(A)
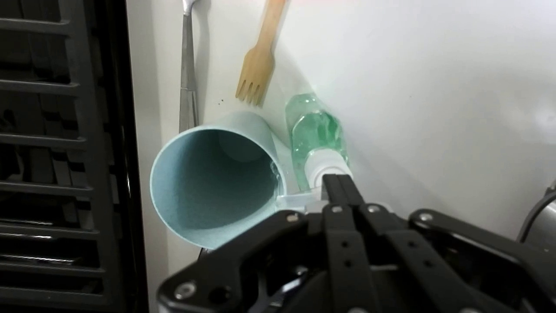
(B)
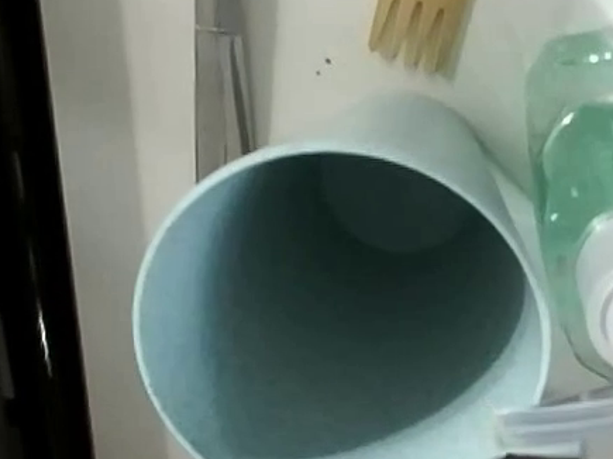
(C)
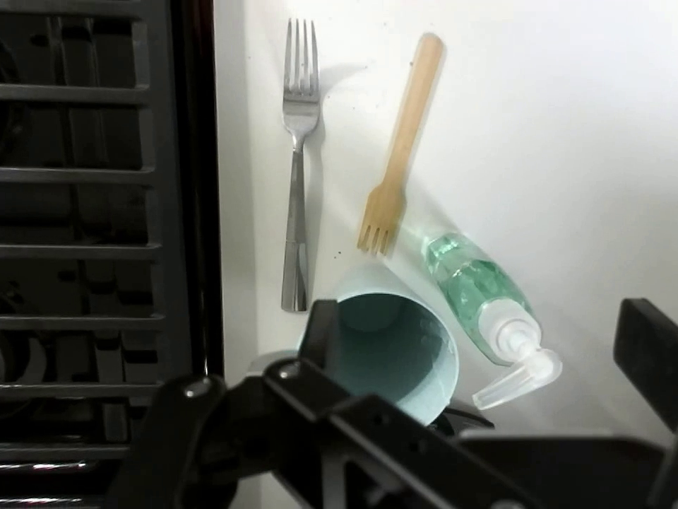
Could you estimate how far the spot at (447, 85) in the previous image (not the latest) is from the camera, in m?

From the lens, the spot at (447, 85) in the previous image (not the latest) is about 0.329 m away.

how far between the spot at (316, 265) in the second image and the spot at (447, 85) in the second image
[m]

From the spot at (316, 265) in the second image to the spot at (447, 85) in the second image it is 0.071 m.

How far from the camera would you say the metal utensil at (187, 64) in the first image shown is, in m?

The distance from the camera to the metal utensil at (187, 64) in the first image shown is 0.300 m.

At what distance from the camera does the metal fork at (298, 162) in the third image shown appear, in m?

The distance between the lens and the metal fork at (298, 162) in the third image shown is 0.373 m.

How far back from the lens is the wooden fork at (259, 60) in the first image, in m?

The camera sees the wooden fork at (259, 60) in the first image at a depth of 0.300 m.

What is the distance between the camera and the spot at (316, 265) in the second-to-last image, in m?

As far as I can tell, the spot at (316, 265) in the second-to-last image is 0.326 m from the camera.

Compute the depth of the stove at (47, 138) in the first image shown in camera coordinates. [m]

Measured from the camera, the stove at (47, 138) in the first image shown is 0.302 m away.

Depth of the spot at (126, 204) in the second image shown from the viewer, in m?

Looking through the camera, the spot at (126, 204) in the second image shown is about 0.366 m away.

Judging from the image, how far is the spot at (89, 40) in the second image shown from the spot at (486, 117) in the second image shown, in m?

Taking depth into account, the spot at (89, 40) in the second image shown and the spot at (486, 117) in the second image shown are 0.127 m apart.

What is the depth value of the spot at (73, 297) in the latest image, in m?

Measured from the camera, the spot at (73, 297) in the latest image is 0.423 m away.

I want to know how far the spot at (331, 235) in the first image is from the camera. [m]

The spot at (331, 235) in the first image appears at a camera distance of 0.103 m.

